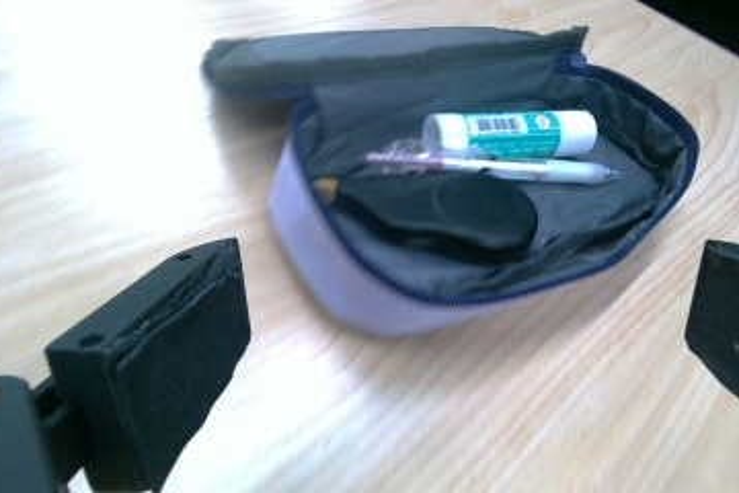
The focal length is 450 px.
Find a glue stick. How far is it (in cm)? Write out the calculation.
Pixel: (530, 134)
Endpoints: (423, 134), (596, 134)
Span in pixels = 596 − 423 = 173 px
True span ≈ 9.8 cm
Depth = focal length × true span ÷ span in pixels = 450 × 9.8 ÷ 173 = 25.5 cm
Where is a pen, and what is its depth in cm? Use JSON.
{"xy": [534, 169], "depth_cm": 23.8}
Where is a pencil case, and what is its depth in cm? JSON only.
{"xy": [364, 81], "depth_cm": 21.2}
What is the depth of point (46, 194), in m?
0.182
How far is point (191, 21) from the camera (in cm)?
28.2
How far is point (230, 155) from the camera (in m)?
0.217
